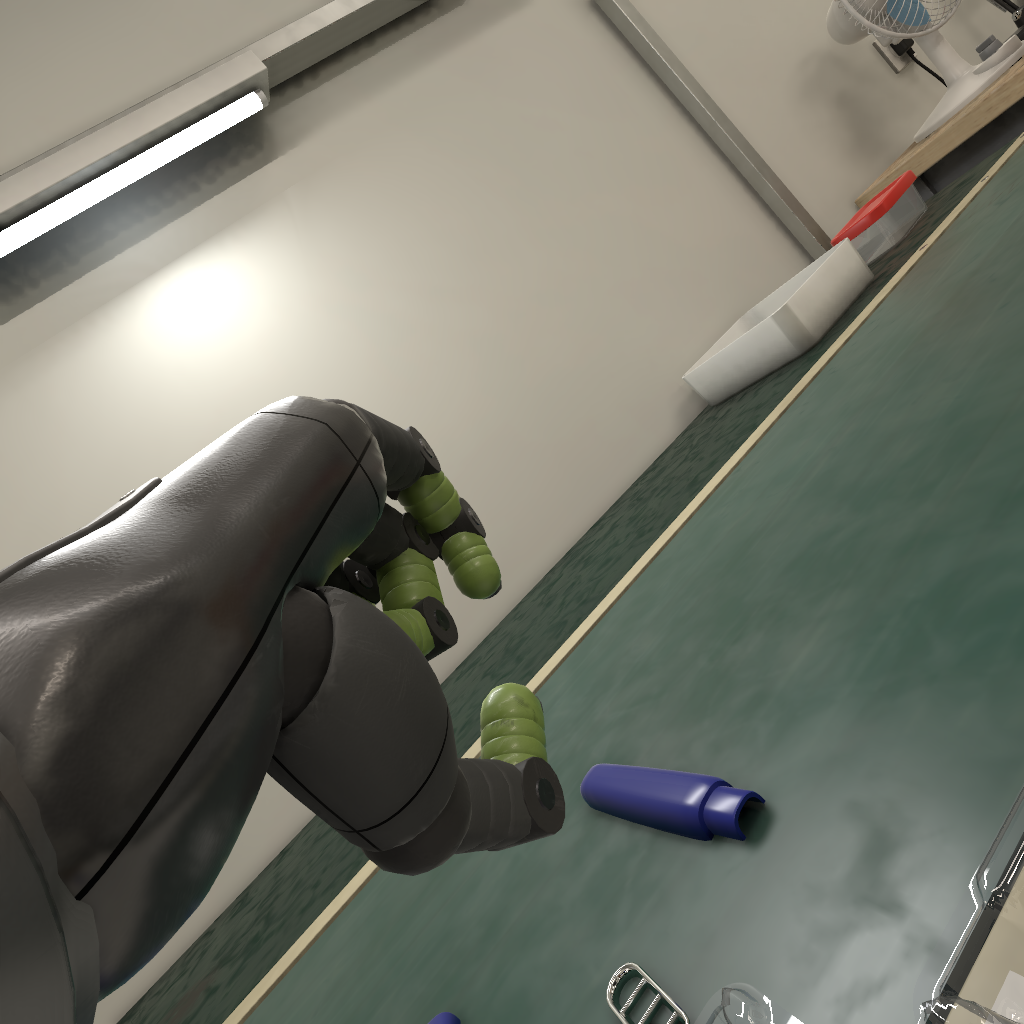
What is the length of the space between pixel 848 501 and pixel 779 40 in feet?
4.382

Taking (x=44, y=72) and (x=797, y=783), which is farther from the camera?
(x=44, y=72)

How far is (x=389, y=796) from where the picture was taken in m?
0.104

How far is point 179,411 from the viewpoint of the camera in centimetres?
86.5

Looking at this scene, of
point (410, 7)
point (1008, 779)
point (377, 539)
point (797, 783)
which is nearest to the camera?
point (377, 539)

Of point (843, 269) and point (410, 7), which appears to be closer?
point (843, 269)

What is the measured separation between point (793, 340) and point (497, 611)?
0.540 m

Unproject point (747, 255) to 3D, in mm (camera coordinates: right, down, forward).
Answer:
(430, -468, 1191)

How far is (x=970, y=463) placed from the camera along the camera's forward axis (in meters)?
0.349

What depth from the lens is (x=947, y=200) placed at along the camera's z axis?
97.8 centimetres

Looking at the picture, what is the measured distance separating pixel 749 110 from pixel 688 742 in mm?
1332

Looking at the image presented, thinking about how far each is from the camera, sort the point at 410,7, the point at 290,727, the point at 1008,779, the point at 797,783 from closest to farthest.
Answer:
the point at 290,727 → the point at 1008,779 → the point at 797,783 → the point at 410,7

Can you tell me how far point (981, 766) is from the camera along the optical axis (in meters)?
0.204

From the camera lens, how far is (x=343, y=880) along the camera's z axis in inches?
21.67

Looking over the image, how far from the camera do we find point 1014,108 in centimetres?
106.6

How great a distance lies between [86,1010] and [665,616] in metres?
0.461

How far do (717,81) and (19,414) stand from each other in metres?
1.299

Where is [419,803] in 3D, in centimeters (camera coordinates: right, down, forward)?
(-1.5, 4.9, 10.9)

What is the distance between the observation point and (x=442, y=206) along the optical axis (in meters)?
1.030

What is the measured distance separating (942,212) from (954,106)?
0.378 m

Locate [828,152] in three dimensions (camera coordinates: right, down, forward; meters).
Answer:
(0.629, -0.715, 1.297)

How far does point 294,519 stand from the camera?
103 mm

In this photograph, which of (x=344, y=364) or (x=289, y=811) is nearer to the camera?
(x=289, y=811)
